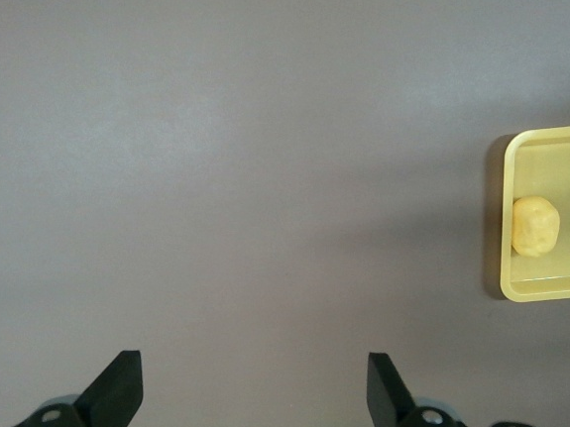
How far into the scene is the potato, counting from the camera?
55.4 cm
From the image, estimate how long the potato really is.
9.0 cm
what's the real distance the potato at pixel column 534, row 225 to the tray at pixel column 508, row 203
4.7 cm
